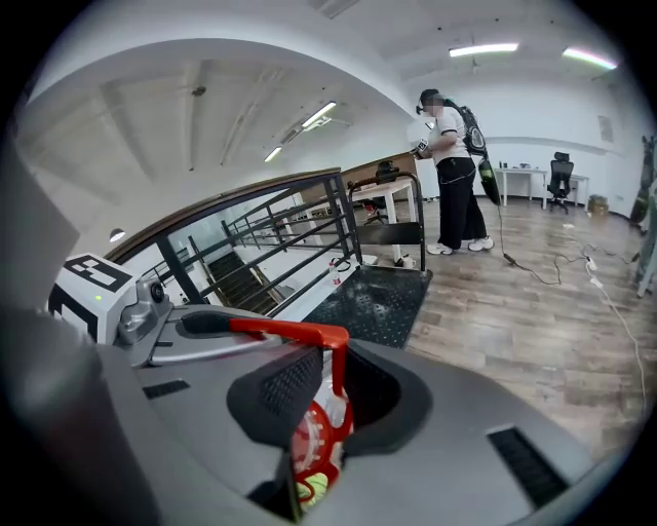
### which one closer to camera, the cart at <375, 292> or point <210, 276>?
the cart at <375, 292>

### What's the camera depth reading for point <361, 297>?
about 0.95 m

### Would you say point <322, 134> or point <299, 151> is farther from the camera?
point <299, 151>

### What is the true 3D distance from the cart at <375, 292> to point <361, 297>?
about 0.09 m

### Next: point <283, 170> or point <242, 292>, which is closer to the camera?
point <242, 292>

